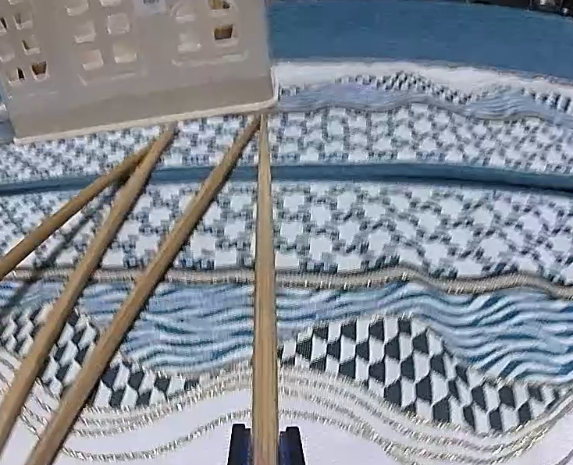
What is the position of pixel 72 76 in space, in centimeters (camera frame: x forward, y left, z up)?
(27.9, 13.4, 10.6)

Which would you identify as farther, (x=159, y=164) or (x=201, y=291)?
(x=159, y=164)

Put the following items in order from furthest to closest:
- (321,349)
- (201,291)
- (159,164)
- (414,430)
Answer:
(159,164) > (201,291) > (321,349) > (414,430)

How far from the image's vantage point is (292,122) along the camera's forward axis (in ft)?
0.928

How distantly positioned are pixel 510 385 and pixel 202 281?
122 millimetres

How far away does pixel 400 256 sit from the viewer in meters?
0.191

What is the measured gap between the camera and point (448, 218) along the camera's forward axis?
8.25 inches

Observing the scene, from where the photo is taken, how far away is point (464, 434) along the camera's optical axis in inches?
5.15

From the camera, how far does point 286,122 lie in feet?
0.930

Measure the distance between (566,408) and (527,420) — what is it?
0.055 ft

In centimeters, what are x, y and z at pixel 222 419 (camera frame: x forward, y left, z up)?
(14.0, 2.0, -5.8)

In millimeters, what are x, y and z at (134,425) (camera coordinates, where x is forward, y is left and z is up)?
(140, 49, -61)

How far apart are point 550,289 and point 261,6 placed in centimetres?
21.6

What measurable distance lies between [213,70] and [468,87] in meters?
0.178

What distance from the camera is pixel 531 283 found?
0.578 feet

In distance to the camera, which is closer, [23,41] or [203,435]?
[203,435]

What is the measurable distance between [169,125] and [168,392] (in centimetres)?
18.4

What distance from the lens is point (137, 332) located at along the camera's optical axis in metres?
0.170

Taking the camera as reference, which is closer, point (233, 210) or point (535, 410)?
point (535, 410)

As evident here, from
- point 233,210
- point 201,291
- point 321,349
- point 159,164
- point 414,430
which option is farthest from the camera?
point 159,164

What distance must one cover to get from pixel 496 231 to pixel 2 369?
21.6 centimetres

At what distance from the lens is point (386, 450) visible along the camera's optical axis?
12.9cm

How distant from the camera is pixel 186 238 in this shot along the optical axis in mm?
209
